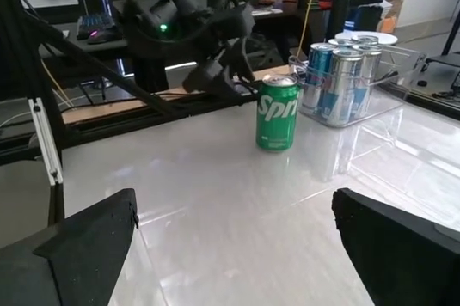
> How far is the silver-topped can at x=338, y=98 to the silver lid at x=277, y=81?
about 16.5 centimetres
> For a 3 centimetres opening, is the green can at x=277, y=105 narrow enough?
no
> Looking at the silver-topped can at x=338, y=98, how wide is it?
about 5.0 centimetres
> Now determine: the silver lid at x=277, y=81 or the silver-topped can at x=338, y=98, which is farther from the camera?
the silver-topped can
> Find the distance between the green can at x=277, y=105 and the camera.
about 43.1 centimetres
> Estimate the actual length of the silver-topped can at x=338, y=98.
about 14.0 centimetres
